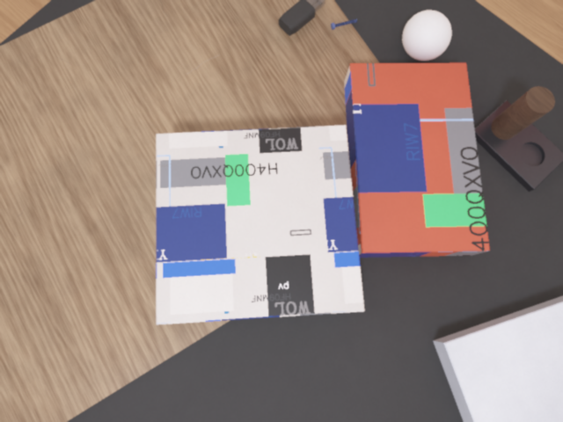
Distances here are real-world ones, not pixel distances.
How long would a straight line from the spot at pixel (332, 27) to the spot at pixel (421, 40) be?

Approx. 7.9cm

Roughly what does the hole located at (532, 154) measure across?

Approx. 2.1cm

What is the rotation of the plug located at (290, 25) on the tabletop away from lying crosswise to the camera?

Approx. 43°

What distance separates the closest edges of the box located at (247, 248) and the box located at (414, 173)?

Approx. 0.6cm

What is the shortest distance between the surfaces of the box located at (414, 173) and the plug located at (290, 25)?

Approx. 6.2cm

